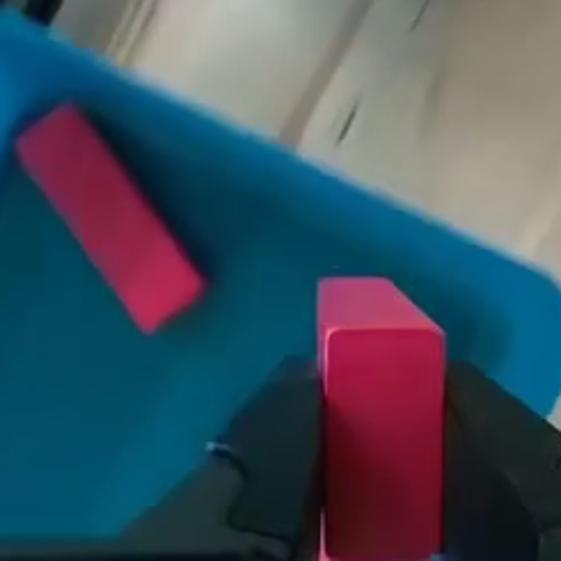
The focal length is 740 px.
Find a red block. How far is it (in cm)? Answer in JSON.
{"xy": [65, 156], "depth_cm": 23.6}
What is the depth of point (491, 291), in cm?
22.8
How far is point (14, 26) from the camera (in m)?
0.19
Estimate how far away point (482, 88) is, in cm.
24.7
